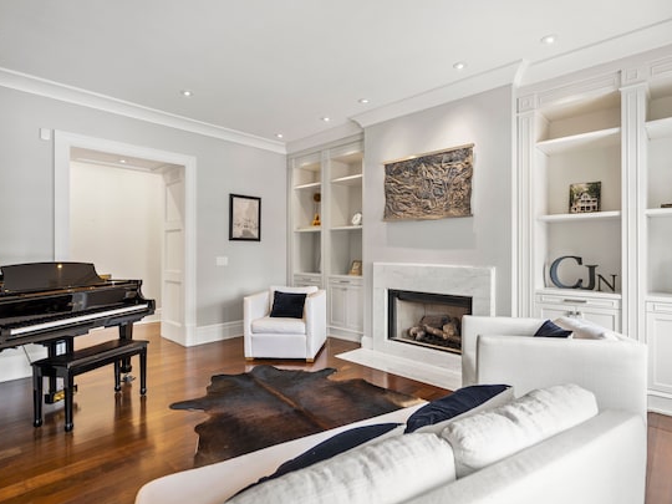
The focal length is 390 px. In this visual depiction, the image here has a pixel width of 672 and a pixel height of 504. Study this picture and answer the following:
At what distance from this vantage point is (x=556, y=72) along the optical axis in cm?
326

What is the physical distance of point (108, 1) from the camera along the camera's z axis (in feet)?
8.22

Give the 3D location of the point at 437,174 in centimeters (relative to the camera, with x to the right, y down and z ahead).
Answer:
(103, -78, 394)

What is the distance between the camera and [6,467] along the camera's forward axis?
85.0 inches

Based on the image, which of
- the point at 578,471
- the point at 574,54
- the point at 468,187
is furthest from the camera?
the point at 468,187

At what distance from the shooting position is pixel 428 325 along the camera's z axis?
4.25 metres

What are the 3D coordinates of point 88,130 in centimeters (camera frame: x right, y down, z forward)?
(-257, -127, 412)

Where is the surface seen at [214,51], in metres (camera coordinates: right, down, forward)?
(-0.96, -1.59, 3.13)

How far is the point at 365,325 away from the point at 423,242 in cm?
127

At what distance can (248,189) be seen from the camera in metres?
5.52

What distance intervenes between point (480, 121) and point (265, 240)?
3.32 m

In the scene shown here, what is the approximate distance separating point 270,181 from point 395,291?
260 cm

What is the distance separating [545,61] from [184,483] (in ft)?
12.3

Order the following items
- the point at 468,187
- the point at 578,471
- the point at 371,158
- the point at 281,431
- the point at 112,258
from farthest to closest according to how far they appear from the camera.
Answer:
1. the point at 112,258
2. the point at 371,158
3. the point at 468,187
4. the point at 281,431
5. the point at 578,471

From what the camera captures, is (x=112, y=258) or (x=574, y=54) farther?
(x=112, y=258)

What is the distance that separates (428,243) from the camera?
405cm

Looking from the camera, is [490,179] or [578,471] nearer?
[578,471]

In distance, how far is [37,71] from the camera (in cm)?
352

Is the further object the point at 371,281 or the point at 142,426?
the point at 371,281

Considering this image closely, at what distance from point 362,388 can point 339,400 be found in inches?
12.4

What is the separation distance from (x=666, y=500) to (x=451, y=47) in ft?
10.2

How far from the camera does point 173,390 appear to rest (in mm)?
3318

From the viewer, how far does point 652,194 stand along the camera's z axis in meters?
3.14
